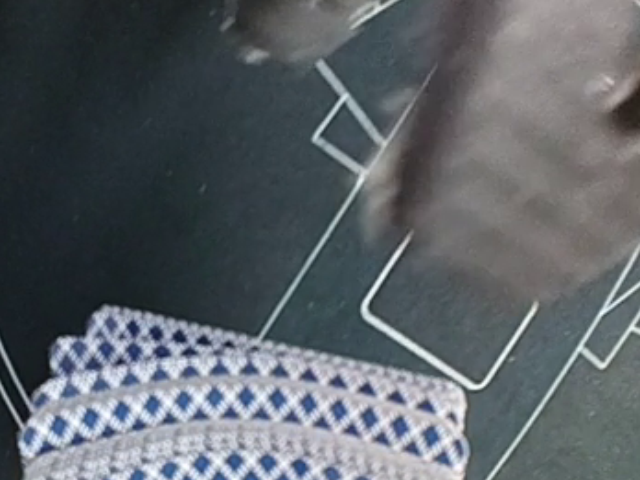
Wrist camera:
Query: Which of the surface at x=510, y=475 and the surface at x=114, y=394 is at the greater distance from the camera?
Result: the surface at x=510, y=475
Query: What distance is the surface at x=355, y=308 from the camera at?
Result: 18.0 cm
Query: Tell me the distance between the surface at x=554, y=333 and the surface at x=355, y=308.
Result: 6.3 cm
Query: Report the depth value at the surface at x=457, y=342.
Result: 18.1 cm
